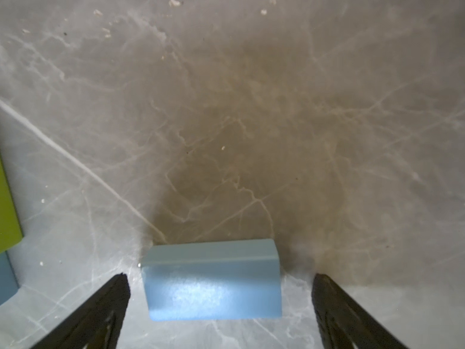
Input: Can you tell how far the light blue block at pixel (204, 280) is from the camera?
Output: That's 0.089 m.
